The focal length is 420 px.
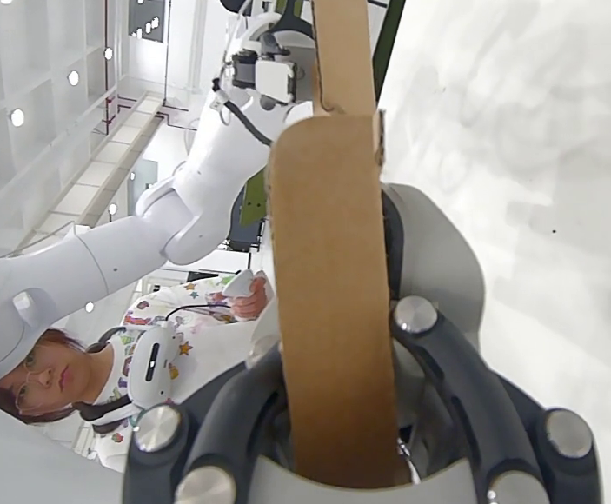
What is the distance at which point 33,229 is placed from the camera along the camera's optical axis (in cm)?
578.8

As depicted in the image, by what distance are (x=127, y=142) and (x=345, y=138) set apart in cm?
705.8

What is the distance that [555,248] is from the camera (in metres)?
0.244

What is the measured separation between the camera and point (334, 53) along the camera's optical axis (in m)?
0.102

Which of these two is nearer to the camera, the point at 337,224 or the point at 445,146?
the point at 337,224

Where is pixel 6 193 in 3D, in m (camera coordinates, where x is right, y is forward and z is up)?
(-3.576, 5.380, 0.717)

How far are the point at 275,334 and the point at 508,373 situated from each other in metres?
0.258

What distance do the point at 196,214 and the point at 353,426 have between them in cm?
49.8

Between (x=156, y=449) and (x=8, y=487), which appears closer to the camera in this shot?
(x=156, y=449)

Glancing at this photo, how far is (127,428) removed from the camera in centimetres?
90.7

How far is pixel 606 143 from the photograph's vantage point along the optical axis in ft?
0.667

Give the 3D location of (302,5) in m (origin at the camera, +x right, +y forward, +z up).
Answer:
(-0.006, 0.336, 0.210)

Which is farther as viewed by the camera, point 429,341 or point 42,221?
point 42,221

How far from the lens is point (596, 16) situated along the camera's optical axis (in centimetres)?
21.0

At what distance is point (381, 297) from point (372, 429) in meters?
0.028

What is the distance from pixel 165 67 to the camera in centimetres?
657.7

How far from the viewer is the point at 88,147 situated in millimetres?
6437

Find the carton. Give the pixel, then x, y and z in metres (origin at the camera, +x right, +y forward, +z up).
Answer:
(328, 311), at (0.004, 0.082, -0.011)
